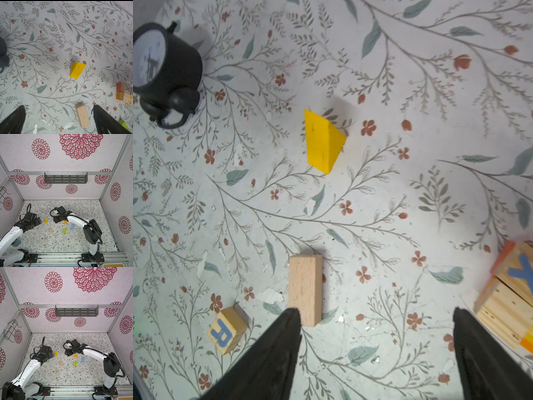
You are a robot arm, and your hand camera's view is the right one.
Distance of the tan block at 305,288 relative to the black alarm clock at 159,66? Round it. Reply in plain English.
The straight-line distance between the black alarm clock at 159,66 and the tan block at 305,288 is 13 inches.
Does the gap between the lens and the tan block at 305,288 exceed 20 inches?
no
Depth to the black alarm clock at 159,66, please. Round it. Reply in plain English.
Looking through the camera, the black alarm clock at 159,66 is about 13 inches away.
I'd like the distance from the camera to pixel 513,313. Round it. Reply in plain English.
Pixel 513,313 lies at roughly 5 inches from the camera.
Please determine whether pixel 267,194 is closer to the camera than pixel 178,15.
yes
How far is pixel 142,67 from where the picture was taken? Round it. Reply in plain English.
From the viewpoint of this photo, pixel 142,67 is 14 inches away.
Compute the depth of pixel 388,200 in camera coordinates. Round it. Reply in plain English.
From the lens, pixel 388,200 is about 8 inches away.
Depth to pixel 447,197, please. Round it. Reply in plain English.
Relative to the camera, pixel 447,197 sits at a depth of 7 inches.
